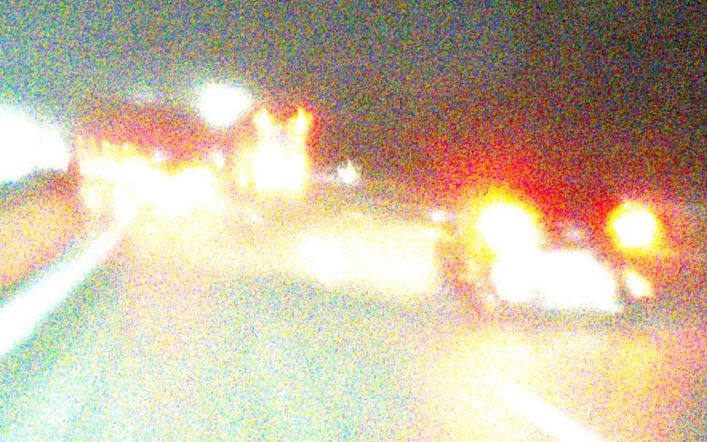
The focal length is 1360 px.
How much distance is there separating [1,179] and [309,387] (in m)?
22.1

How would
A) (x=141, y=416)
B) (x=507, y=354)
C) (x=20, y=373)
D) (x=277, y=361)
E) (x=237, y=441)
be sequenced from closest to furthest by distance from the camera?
(x=237, y=441) → (x=141, y=416) → (x=20, y=373) → (x=277, y=361) → (x=507, y=354)

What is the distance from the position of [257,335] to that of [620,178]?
3.64 meters

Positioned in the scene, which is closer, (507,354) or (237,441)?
(237,441)

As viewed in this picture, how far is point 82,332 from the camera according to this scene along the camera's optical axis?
39.1ft

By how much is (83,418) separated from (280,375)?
2115 millimetres

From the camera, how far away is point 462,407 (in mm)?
8797

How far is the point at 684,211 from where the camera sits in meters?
12.6

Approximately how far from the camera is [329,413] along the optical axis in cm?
833

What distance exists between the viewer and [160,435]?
763 cm

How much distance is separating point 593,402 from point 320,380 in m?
1.88

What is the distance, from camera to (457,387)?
964 cm

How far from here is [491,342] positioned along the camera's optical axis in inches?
484

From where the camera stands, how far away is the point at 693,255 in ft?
41.8

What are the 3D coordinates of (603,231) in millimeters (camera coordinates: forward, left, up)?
(12468, -2234, -85)

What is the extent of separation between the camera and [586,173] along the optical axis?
1266 cm

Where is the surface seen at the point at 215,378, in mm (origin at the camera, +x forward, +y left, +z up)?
(9828, 1006, -1086)

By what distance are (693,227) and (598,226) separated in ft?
3.04

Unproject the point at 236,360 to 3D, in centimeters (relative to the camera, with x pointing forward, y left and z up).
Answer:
(1062, 92, -104)

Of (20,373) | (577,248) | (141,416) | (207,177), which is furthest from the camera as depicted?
(207,177)

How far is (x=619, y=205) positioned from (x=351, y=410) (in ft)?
15.5

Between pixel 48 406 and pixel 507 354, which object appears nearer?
pixel 48 406

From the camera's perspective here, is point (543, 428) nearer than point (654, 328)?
Yes
